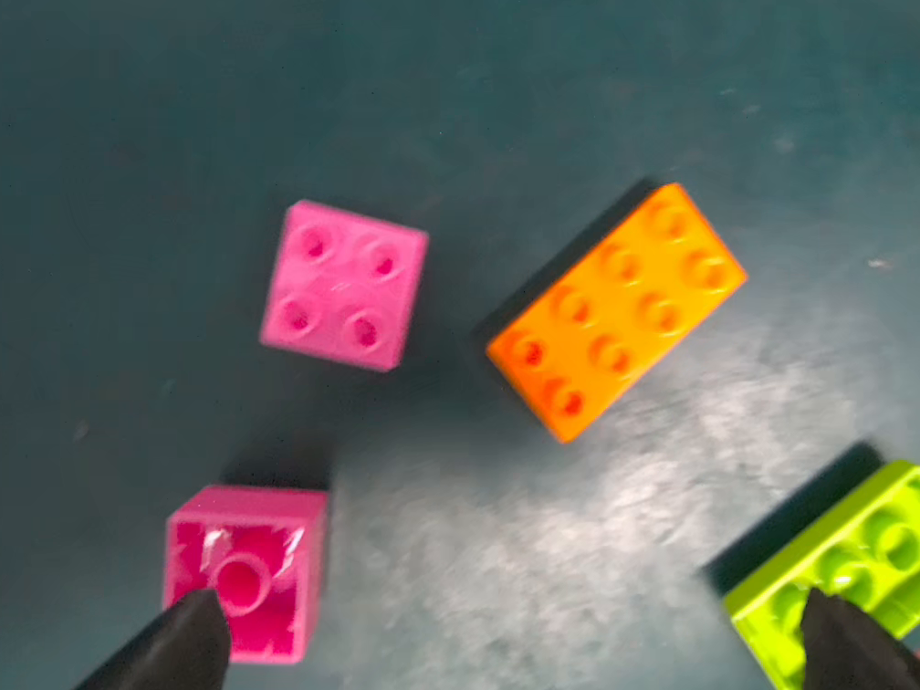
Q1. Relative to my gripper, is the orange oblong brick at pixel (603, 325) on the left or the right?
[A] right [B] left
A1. [A] right

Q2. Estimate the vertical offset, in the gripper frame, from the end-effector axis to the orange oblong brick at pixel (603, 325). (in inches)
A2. 0.4 inches up

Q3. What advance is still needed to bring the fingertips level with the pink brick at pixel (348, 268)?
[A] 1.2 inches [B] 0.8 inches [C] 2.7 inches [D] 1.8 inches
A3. [C] 2.7 inches

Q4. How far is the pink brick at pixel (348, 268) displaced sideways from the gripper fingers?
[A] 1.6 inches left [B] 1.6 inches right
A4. [A] 1.6 inches left

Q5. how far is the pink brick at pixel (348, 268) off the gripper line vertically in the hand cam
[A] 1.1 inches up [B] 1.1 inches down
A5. [A] 1.1 inches up

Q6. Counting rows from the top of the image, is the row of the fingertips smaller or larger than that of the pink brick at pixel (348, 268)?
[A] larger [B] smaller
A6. [A] larger

